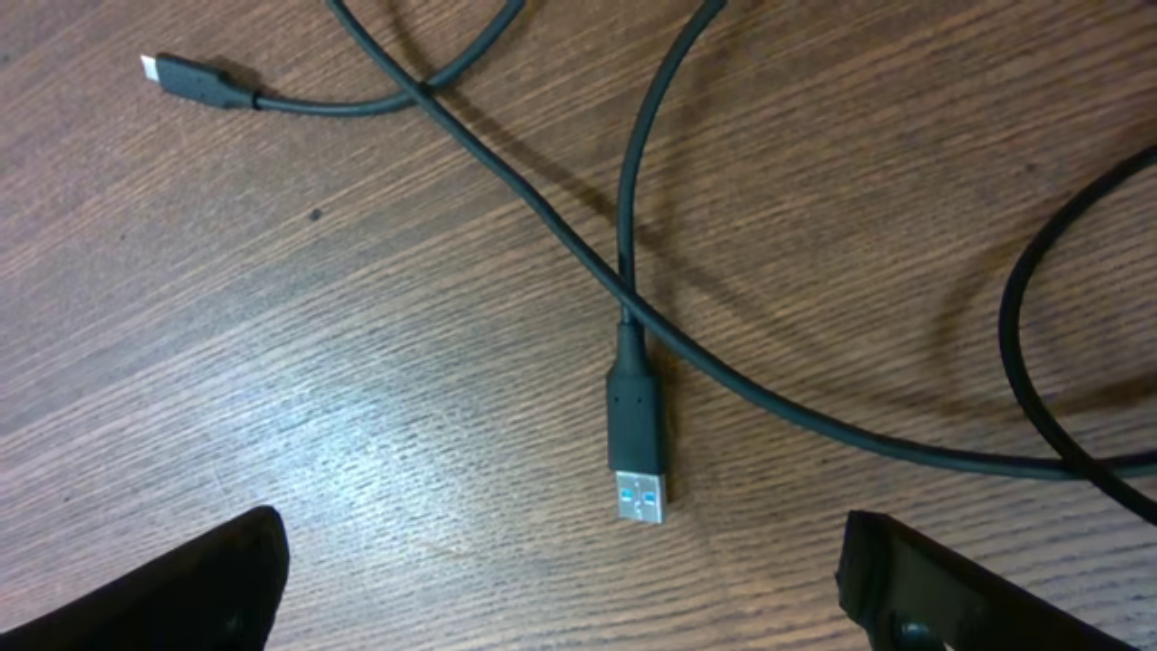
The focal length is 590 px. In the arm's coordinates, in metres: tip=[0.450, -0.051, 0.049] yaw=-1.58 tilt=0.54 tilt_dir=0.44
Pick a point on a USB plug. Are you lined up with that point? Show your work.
USB plug: at (637, 424)
Spot straight below the gripper: (624, 476)
Offset right in the picture: about 0.003 m
Offset up in the picture: about 0.013 m
Picture right, in the arm's axes = (cos(yaw), sin(yaw)) = (cos(-1.58), sin(-1.58)) = (-0.009, -1.000)
Picture up, in the arm's axes = (-sin(yaw), cos(yaw)) = (1.000, -0.009)
Move = offset right * picture right + offset up * picture up = 0.003 * (-0.009, -1.000) + 0.013 * (1.000, -0.009) = (0.013, -0.003) m
Goal = tip + move = (0.450, -0.051) + (0.013, -0.003) = (0.463, -0.054) m
Length of the move = sqrt(0.013^2 + (-0.003)^2) = 0.013 m
Lined up (within 0.02 m)? 0.013 < 0.02, so yes
